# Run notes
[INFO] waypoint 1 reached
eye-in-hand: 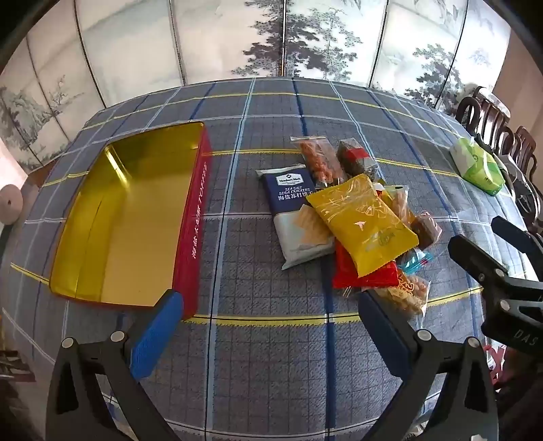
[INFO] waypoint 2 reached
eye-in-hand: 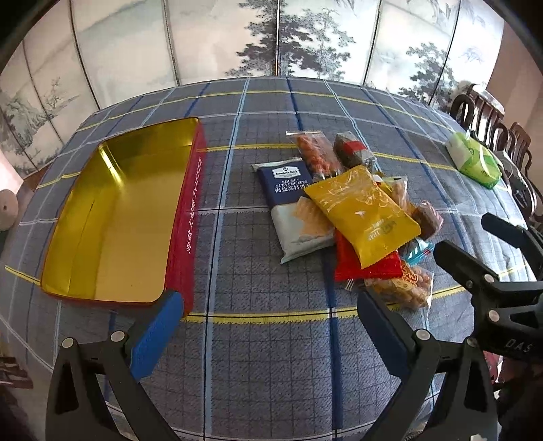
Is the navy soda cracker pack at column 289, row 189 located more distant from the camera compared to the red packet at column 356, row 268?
Yes.
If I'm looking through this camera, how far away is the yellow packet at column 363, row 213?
Approximately 6.4 inches.
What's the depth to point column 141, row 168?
Estimated at 10.0 inches.
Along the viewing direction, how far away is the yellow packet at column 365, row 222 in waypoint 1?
Depth: 6.6 inches.
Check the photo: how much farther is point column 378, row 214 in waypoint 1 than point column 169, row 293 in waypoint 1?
3.1 inches, approximately.
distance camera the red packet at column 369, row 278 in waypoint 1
Depth: 6.5 inches.
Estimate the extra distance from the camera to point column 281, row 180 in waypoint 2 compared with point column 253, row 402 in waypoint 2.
3.7 inches.
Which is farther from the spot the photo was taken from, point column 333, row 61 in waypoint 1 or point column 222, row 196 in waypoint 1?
Point column 333, row 61 in waypoint 1 is the more distant one.
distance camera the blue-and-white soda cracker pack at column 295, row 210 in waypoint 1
Close to 8.2 inches.
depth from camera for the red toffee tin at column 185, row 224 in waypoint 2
It's 6.5 inches away.
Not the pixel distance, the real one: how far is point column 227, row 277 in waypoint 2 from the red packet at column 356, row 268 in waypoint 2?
Roughly 4.4 inches in a straight line.
